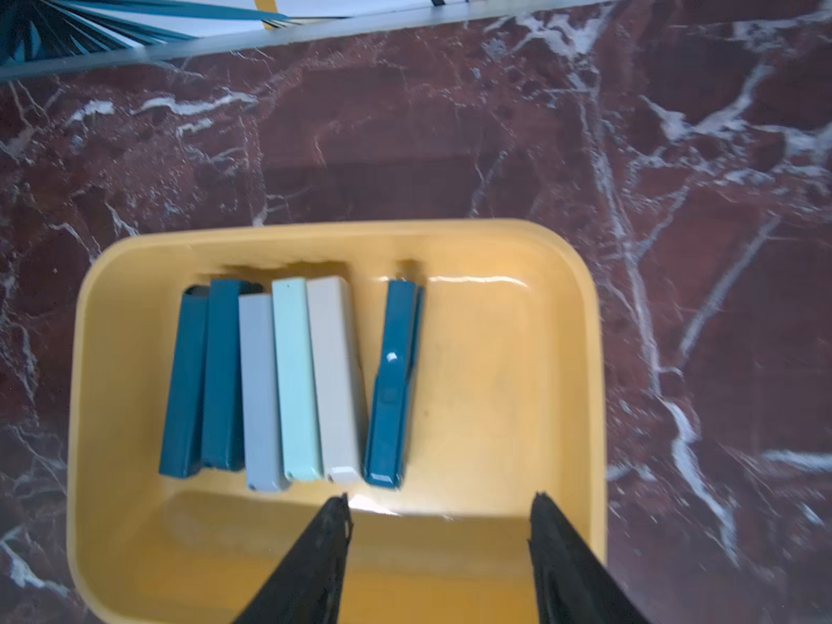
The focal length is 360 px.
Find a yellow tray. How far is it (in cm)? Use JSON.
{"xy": [177, 548], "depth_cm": 29.2}
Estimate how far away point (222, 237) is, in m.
0.238
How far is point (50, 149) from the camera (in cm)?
35.2
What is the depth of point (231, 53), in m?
0.328
